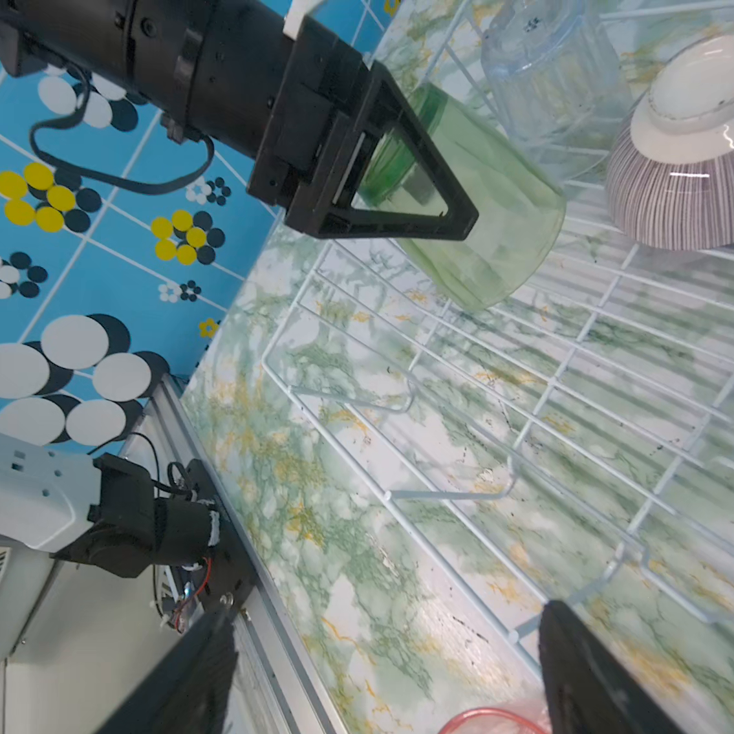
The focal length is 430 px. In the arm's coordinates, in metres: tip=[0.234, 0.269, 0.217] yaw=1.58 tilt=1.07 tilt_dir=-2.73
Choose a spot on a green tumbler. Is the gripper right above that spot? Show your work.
Green tumbler: pixel (475, 222)
Spot straight below the gripper: (597, 615)
Error right in the picture ≈ 0.007 m (measured parallel to the ground, though from here the point appears left of the landing spot)
Error up in the picture ≈ 0.169 m
Picture right, in the arm's axes = (cos(yaw), sin(yaw)) = (cos(1.58), sin(1.58)) = (-0.009, 1.000)
Picture up, in the arm's axes = (-sin(yaw), cos(yaw)) = (-1.000, -0.009)
Move = error right × picture right + error up × picture up = 0.007 × (-0.009, 1.000) + 0.169 × (-1.000, -0.009) = (-0.169, 0.005) m
Goal = tip + move = (0.234, 0.269) + (-0.169, 0.005) = (0.065, 0.274) m
Distance to move = √((-0.169)² + 0.005²) = 0.169 m
Lined up (within 0.02 m)? 0.169 ≥ 0.02, so no
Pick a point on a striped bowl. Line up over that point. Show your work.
Striped bowl: pixel (722, 180)
Spot straight below the gripper: (597, 615)
Error right in the picture ≈ 0.113 m
Error up in the picture ≈ 0.181 m
Picture right, in the arm's axes = (cos(yaw), sin(yaw)) = (cos(1.58), sin(1.58)) = (-0.009, 1.000)
Picture up, in the arm's axes = (-sin(yaw), cos(yaw)) = (-1.000, -0.009)
Move = error right × picture right + error up × picture up = 0.113 × (-0.009, 1.000) + 0.181 × (-1.000, -0.009) = (-0.182, 0.111) m
Goal = tip + move = (0.234, 0.269) + (-0.182, 0.111) = (0.052, 0.380) m
Distance to move = √((-0.182)² + 0.111²) = 0.213 m
Lined up already (within 0.02 m)? 0.213 ≥ 0.02, so no
